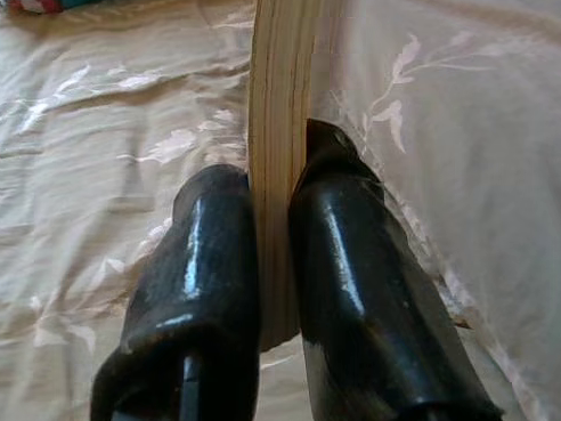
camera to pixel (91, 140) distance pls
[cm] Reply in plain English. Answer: 57.5 cm from the camera.
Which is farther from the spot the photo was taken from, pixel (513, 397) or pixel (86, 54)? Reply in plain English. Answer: Pixel (86, 54) is the farther one.
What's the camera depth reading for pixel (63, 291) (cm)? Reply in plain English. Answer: Estimated at 42.8 cm.
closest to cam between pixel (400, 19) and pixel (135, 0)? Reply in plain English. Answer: Pixel (400, 19), it seems.
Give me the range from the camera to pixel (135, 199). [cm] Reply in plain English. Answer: Roughly 50.7 cm from the viewpoint.
